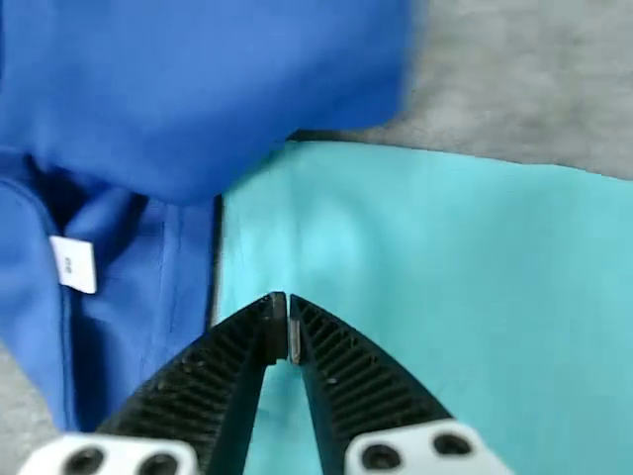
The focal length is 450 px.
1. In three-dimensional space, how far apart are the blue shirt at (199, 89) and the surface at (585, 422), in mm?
approx. 149 mm
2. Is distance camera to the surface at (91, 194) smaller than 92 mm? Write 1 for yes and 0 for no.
0
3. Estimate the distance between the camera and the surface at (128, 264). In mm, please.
approx. 138 mm
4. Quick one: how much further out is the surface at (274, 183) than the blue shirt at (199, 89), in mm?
approx. 47 mm
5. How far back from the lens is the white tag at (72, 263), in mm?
approx. 122 mm
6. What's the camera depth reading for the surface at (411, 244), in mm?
approx. 143 mm
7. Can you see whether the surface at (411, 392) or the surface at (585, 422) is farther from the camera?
the surface at (585, 422)
